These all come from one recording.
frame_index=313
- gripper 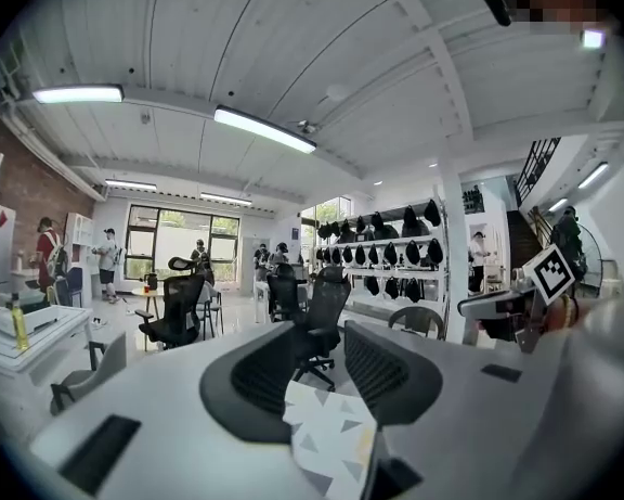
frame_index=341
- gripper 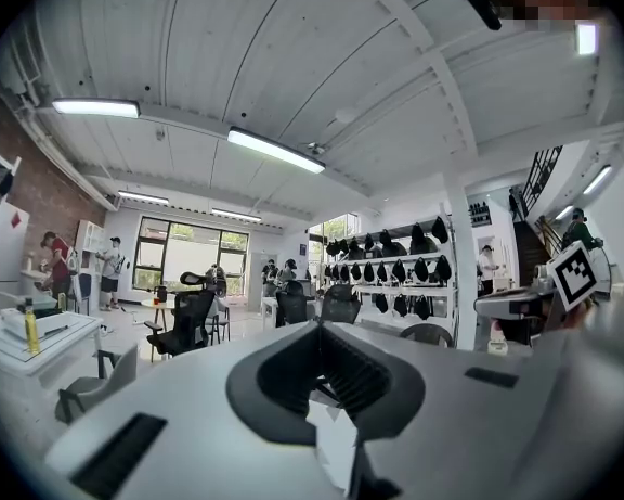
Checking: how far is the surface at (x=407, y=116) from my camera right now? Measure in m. ~1.30 metres
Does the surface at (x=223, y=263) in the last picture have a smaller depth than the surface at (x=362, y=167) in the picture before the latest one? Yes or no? no
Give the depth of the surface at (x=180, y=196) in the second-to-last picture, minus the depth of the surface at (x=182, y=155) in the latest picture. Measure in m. 1.68 metres
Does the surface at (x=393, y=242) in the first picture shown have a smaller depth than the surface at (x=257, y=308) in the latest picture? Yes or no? yes
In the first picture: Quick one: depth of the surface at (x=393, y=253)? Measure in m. ~1.78 metres
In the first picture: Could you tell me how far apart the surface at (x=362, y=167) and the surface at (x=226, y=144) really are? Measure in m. ~2.28 metres
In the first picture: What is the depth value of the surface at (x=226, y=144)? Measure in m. ~2.02 metres
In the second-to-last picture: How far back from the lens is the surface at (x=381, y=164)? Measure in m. ~2.41 metres
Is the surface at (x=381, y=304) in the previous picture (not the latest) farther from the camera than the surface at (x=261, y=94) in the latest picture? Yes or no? yes
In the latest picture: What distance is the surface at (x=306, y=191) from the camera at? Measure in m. ~3.12 metres
